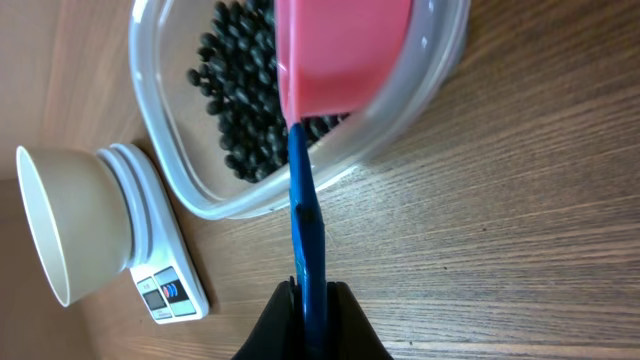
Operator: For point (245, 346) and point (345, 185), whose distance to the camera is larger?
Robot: point (345, 185)
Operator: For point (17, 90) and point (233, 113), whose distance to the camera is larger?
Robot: point (17, 90)
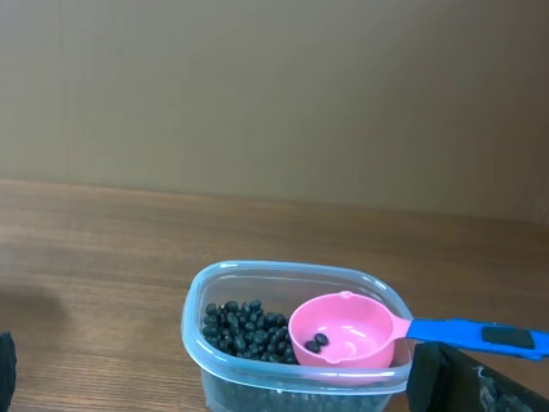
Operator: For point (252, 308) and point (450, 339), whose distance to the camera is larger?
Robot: point (252, 308)
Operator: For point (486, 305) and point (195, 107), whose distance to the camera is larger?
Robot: point (195, 107)
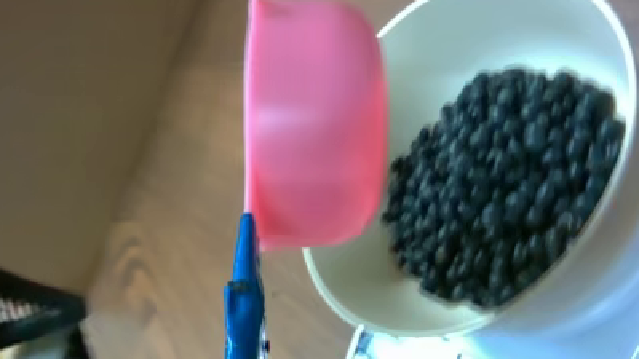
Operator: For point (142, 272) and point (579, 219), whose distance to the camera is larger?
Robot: point (142, 272)
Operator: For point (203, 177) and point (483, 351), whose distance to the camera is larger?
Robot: point (203, 177)
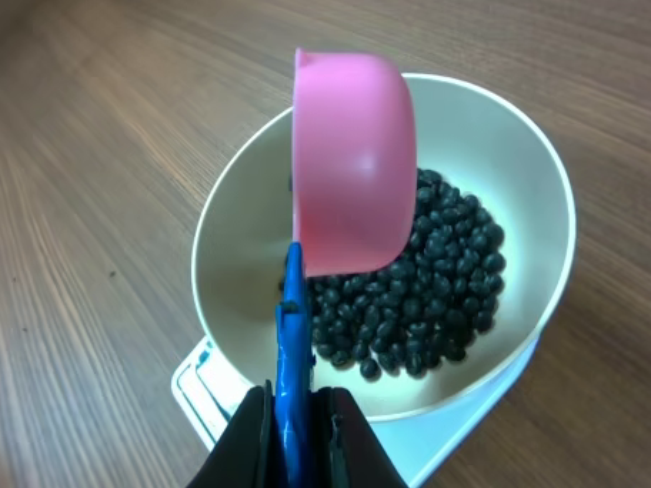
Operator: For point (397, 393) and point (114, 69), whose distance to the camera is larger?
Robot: point (114, 69)
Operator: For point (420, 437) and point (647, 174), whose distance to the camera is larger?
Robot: point (647, 174)
